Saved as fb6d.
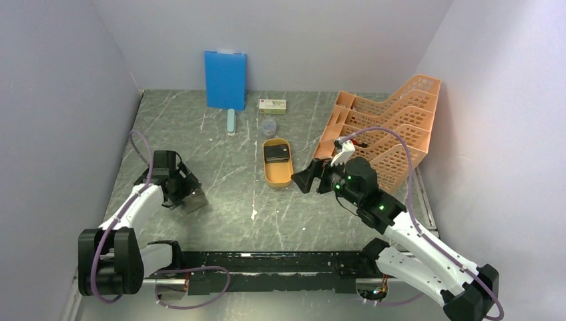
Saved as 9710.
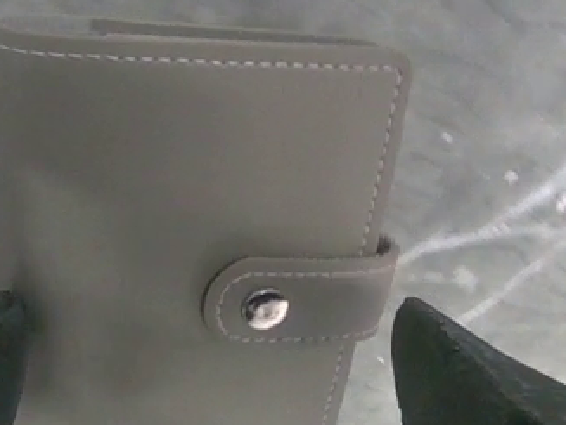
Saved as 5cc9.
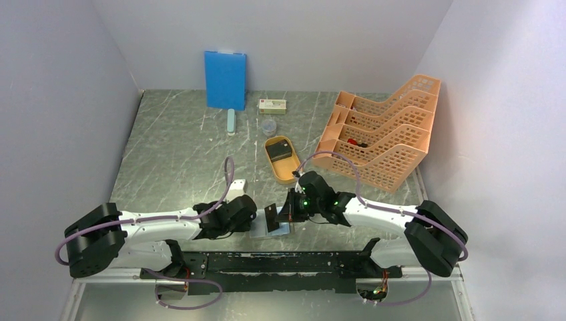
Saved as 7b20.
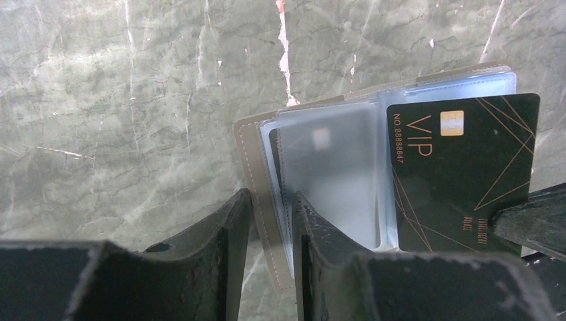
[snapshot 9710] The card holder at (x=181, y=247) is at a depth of 0.15 m.
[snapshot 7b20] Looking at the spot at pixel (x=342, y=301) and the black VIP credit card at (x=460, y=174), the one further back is the black VIP credit card at (x=460, y=174).
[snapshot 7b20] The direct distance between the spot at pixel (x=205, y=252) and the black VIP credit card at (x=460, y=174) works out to 0.11 m.
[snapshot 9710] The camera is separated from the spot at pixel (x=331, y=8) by 0.15 m.
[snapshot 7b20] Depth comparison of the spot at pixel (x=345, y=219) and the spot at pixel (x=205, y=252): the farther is the spot at pixel (x=345, y=219).
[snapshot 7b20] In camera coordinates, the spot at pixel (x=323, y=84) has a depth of 0.15 m.
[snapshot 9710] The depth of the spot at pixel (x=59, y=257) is 0.14 m.
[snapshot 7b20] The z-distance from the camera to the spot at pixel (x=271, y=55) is 0.14 m.
